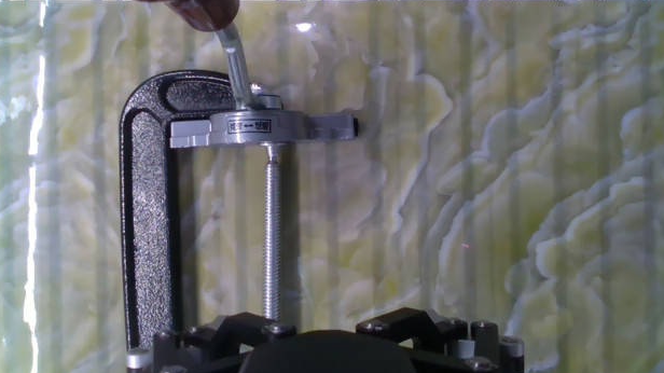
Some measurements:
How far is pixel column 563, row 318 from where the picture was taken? 41.9 cm
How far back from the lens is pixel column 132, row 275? 40.0 cm
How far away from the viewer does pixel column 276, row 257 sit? 39.9 cm
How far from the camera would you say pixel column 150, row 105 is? 39.5 cm
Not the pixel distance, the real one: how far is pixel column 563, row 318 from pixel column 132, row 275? 36.3 cm
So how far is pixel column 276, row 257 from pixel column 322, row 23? 20.0 cm
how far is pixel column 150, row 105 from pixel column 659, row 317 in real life 46.5 cm
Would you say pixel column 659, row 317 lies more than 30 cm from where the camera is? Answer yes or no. yes
